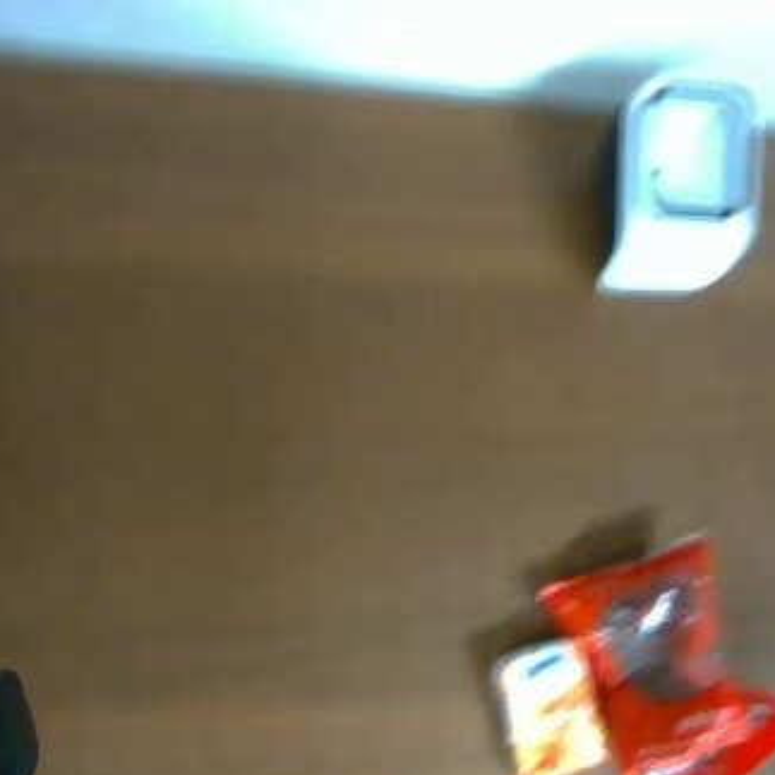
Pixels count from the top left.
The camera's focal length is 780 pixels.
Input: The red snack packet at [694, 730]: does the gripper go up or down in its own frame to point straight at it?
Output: down
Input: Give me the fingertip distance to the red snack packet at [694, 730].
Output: 41.1 cm
